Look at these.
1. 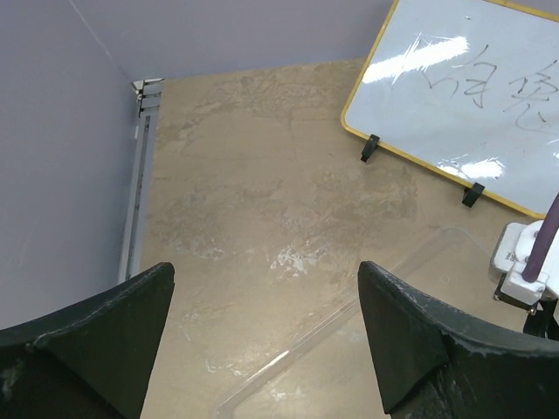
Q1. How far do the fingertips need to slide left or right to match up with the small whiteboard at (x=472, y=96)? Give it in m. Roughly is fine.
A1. Measured left/right from the fingertips, the small whiteboard at (x=472, y=96) sits 0.25 m right.

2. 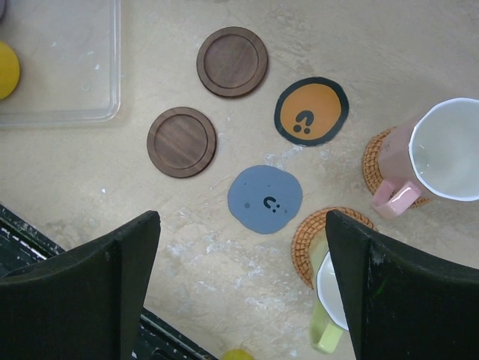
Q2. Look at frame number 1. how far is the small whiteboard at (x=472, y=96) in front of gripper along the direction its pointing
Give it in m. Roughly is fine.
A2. Moving straight along its axis, the tool tip reaches the level of the small whiteboard at (x=472, y=96) after 0.31 m.

